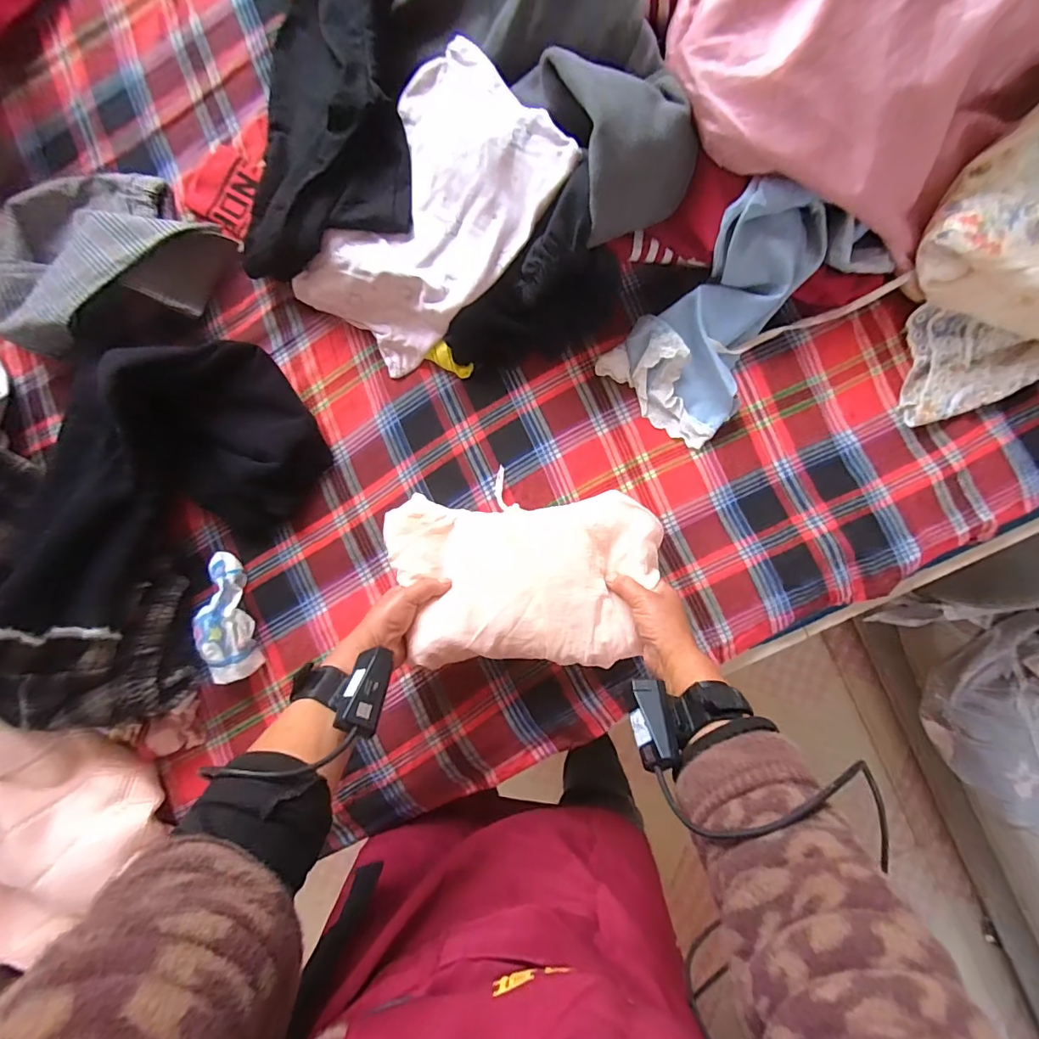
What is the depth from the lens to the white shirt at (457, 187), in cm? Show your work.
Edges: (490, 60), (306, 304)
Real size across the view ~ 33.9 cm
Apparent size = sqrt((490 - 306)**2 + (304 - 60)**2) = 306 px
Focal length ~ 470 px
Distance = focal length * real size / apparent size = 470 * 33.9 / 306 = 52.1 cm
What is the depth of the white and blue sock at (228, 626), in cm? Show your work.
Edges: (214, 553), (242, 680)
Real size across the view ~ 15.3 cm
Apparent size = sqrt((242 - 214)**2 + (680 - 553)**2) = 130 px
Distance = focal length * real size / apparent size = 470 * 15.3 / 130 = 55.3 cm
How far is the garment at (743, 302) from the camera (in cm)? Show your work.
Edges: (839, 210), (647, 420)
Real size across the view ~ 32.4 cm
Apparent size = sqrt((839 - 647)**2 + (420 - 210)**2) = 285 px
Distance = focal length * real size / apparent size = 470 * 32.4 / 285 = 53.4 cm
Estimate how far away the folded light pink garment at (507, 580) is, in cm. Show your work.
Edges: (383, 540), (663, 540)
Real size across the view ~ 31.0 cm
Apparent size = 663 - 383 = 280 px
Distance = focal length * real size / apparent size = 470 * 31.0 / 280 = 52.0 cm
